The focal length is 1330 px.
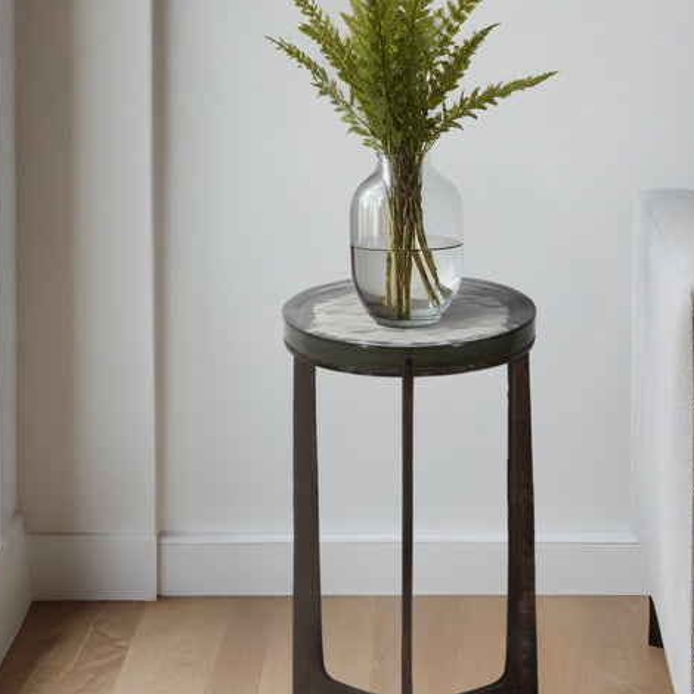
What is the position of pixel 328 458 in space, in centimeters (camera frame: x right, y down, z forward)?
(-3, 19, 233)

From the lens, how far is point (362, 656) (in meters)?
2.12

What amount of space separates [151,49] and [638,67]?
2.64 ft

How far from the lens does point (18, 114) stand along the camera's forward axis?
219cm

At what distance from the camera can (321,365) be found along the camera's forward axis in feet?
5.09

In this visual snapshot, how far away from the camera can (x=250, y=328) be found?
2.30 meters

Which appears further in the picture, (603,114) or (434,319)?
(603,114)

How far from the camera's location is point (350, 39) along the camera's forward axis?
1488 mm

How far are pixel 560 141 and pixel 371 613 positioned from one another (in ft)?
2.83

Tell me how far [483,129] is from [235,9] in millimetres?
454

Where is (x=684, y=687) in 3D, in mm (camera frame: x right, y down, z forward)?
(387, 391, 1514)

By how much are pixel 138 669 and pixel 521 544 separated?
0.70m

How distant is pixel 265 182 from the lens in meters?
2.26

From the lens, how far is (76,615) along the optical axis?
89.2 inches

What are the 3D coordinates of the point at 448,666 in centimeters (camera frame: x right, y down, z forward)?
(16, 50, 208)

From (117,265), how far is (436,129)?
881 mm

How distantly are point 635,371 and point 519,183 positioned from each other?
40 centimetres

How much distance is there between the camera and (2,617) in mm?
2115

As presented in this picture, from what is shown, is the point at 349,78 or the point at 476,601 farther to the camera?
the point at 476,601

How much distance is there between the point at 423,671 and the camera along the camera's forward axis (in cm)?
207
